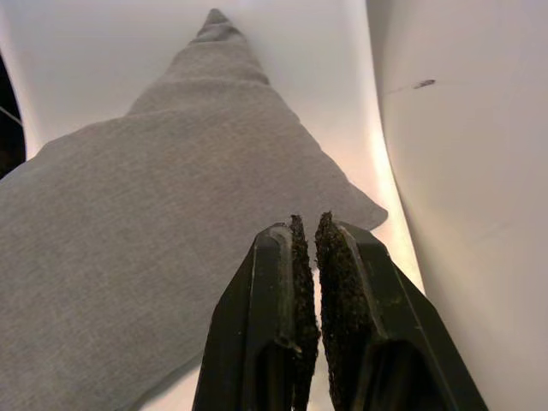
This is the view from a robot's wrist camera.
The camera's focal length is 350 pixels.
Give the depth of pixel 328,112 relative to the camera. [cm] 37.6cm
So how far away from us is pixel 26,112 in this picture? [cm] 37.4cm
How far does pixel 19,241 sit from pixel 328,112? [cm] 30.0cm
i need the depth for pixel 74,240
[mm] 238mm
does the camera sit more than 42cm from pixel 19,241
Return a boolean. false
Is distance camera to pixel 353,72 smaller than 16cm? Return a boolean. false
